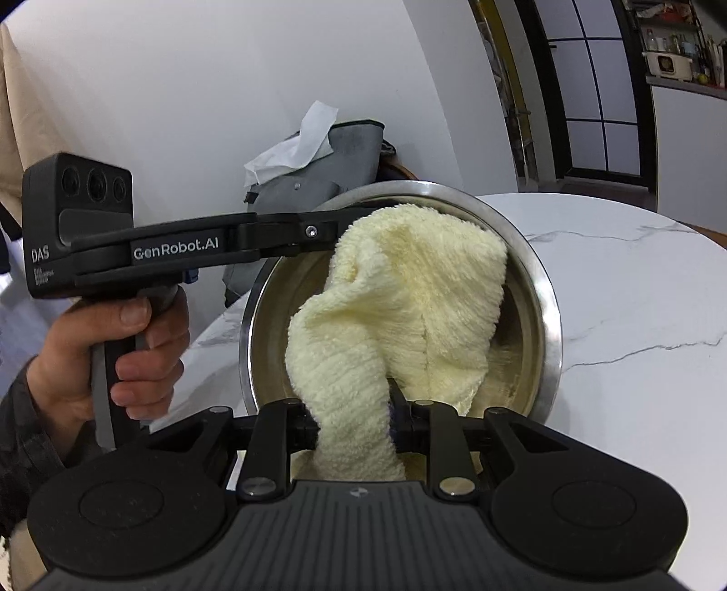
**quick check: the point at [422, 165] or the white marble table at [636, 291] closer to cam?**
The white marble table at [636, 291] is closest.

**Say how far the grey bag at [346, 155] is from the white marble table at [636, 291].**
About 515 millimetres apart.

**Range to the steel bowl at [543, 291]?**
That's 113 millimetres.

**Range to the grey bag at [346, 155]?**
It's about 564 millimetres away.

**Estimate depth: the point at [464, 183].**
About 583 millimetres.

**So how much further back is the point at [564, 117] than the point at [116, 497], then?**
I'd say 1520 millimetres.

